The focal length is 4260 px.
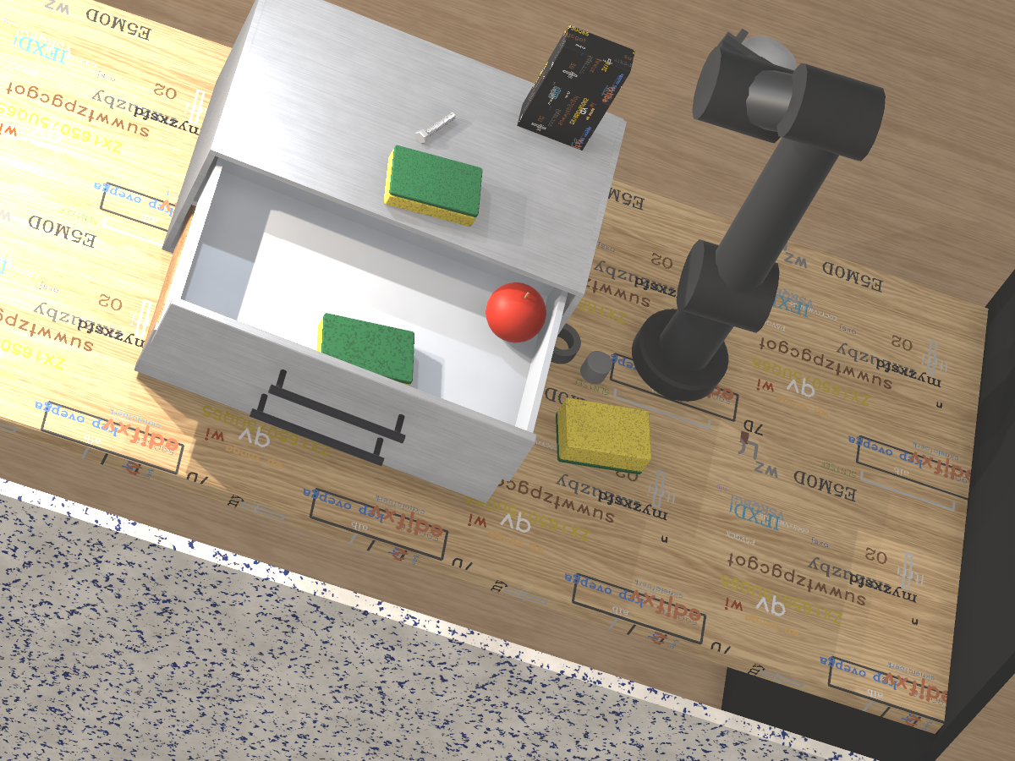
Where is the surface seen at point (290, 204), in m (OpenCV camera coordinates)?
(-0.264, -0.215, 5.190)

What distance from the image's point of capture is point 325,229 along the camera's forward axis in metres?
5.19

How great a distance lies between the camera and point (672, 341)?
5.34 meters

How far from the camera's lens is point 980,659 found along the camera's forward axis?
5.20 meters

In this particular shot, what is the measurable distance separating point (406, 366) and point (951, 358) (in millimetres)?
851

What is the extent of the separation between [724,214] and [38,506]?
2195 mm

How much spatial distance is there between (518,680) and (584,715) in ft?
0.32

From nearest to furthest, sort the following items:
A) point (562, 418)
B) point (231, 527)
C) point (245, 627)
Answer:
point (245, 627), point (562, 418), point (231, 527)

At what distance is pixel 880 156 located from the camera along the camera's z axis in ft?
22.82

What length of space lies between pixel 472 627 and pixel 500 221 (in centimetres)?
119.0

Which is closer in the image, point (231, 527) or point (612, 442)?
point (612, 442)

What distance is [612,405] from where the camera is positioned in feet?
17.36

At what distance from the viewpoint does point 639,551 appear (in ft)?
17.18

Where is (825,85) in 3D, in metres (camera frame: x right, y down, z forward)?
(0.373, -0.346, 4.998)

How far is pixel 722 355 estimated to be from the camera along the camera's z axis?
17.706 ft

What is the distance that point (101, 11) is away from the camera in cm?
539.9

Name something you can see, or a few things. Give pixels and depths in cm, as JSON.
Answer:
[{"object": "sponge", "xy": [433, 185], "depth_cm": 511.1}, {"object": "bowl", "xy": [771, 51], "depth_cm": 535.7}]
